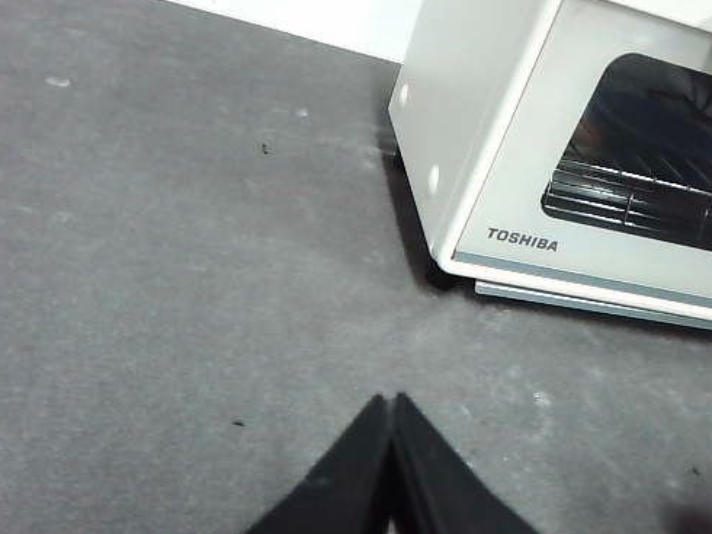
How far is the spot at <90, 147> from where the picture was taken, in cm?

About 41.1 centimeters

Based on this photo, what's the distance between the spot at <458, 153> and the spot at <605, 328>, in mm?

About 152 millimeters

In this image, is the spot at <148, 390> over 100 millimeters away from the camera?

Yes

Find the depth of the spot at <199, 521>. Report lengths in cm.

About 23.5 centimeters

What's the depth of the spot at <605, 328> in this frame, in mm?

About 402 millimeters

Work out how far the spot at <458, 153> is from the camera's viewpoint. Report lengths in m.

About 0.342 meters

